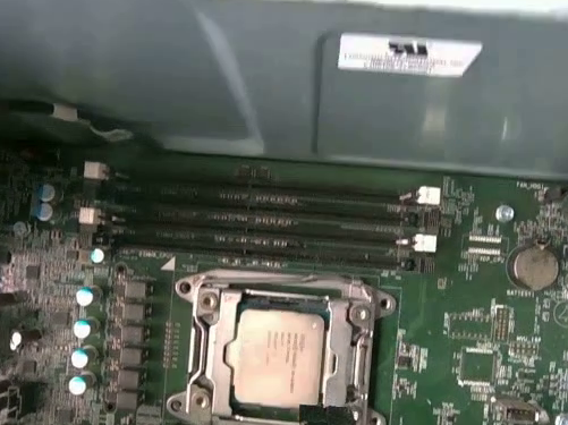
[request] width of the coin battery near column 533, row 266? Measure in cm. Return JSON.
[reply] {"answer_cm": 2.3}
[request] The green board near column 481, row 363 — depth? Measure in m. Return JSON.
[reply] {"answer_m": 0.211}
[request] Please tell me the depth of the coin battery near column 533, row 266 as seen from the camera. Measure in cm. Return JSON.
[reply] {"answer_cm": 20.5}
